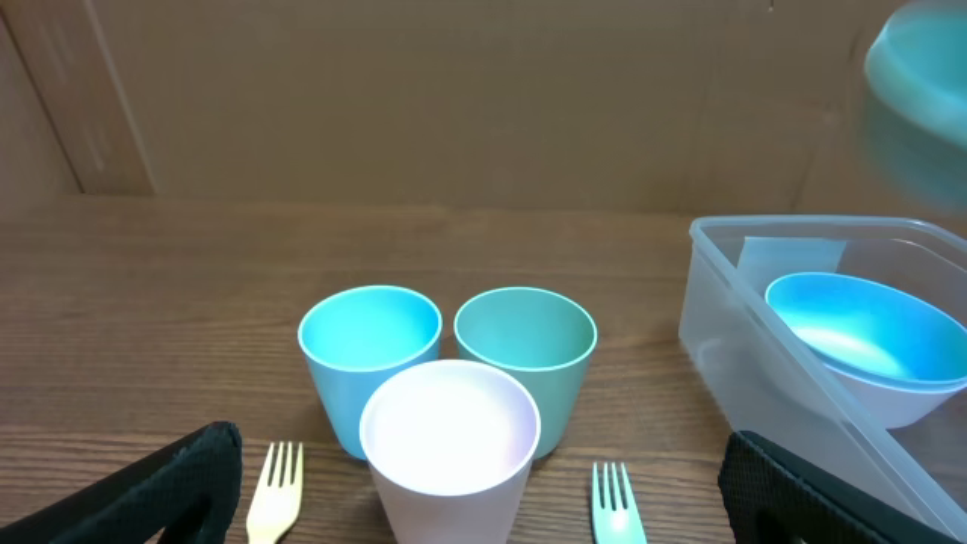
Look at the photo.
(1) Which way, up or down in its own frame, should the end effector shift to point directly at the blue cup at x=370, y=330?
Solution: down
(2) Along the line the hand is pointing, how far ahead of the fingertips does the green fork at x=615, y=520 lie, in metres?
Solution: 0.10 m
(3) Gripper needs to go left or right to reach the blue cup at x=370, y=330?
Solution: left
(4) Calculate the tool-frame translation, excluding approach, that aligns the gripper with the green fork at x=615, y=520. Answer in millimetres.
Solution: 69 mm right / 157 mm down
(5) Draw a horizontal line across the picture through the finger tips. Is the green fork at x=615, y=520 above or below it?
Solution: below
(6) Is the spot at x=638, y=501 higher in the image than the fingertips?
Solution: no
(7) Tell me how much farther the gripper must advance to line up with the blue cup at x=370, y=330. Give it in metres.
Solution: 0.18 m
